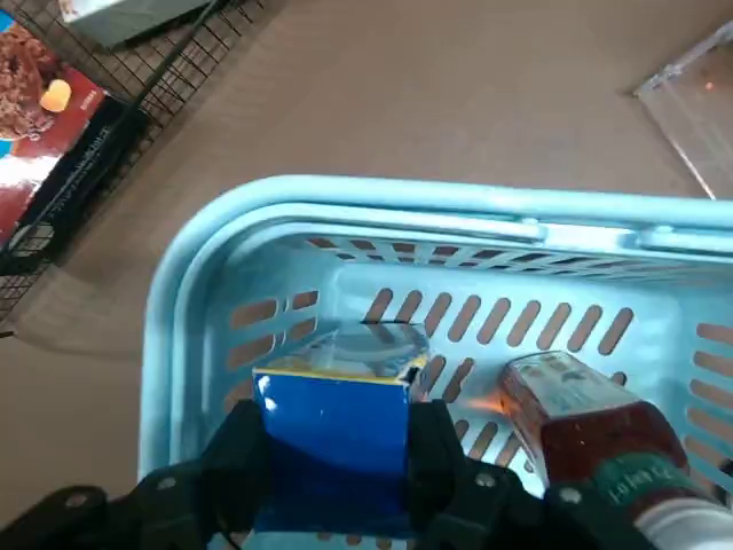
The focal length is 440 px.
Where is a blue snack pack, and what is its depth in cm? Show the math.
Pixel: (335, 398)
Opposite edges: (265, 425), (407, 430)
Span in pixels = sqrt((407 - 265)**2 + (430 - 425)**2) = 142 px
Real span ~ 4.0 cm
Depth = focal length * real span / span in pixels = 440 * 4.0 / 142 = 12.4 cm
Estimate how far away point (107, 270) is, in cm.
36.0
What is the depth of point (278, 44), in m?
0.337
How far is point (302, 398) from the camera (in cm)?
12.3
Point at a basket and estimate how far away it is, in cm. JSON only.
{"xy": [607, 287], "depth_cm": 31.7}
